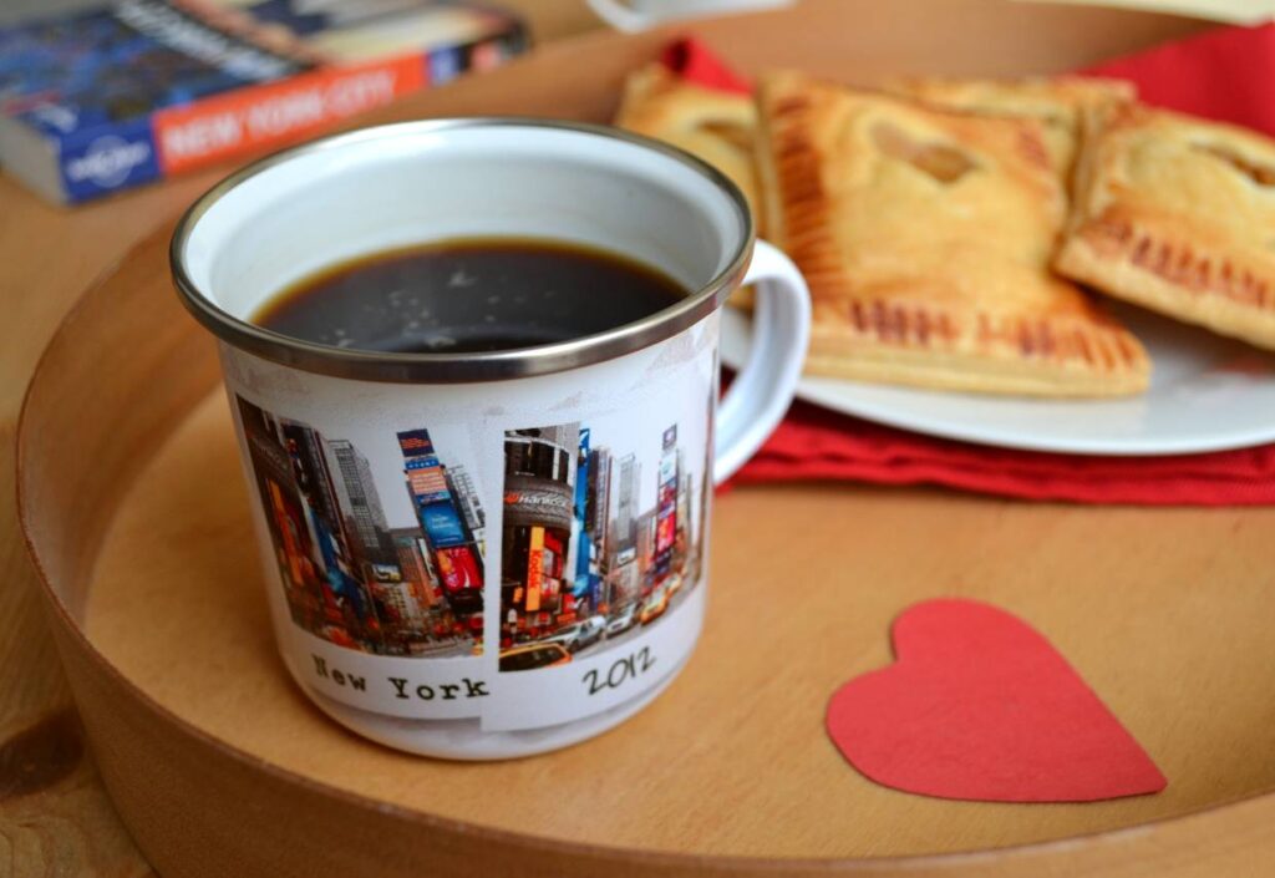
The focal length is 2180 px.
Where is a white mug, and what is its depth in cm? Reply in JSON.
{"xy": [487, 456], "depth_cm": 31.2}
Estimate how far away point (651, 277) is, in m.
0.363
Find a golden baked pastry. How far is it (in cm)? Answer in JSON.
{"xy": [931, 247], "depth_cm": 45.4}
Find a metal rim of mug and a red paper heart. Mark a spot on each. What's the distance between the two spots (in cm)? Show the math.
Metal rim of mug: pixel (455, 361), depth ≈ 29.9 cm
Red paper heart: pixel (984, 715), depth ≈ 36.2 cm
Gap in the image plane ≈ 10.0 cm
Depth gap = 36.2 − 29.9 = 6.3 cm
Total distance = √(gap in the image plane² + depth gap²) = √(10.0² + 6.3²) = 11.8 cm
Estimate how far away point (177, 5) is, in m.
0.618
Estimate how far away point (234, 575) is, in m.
0.392
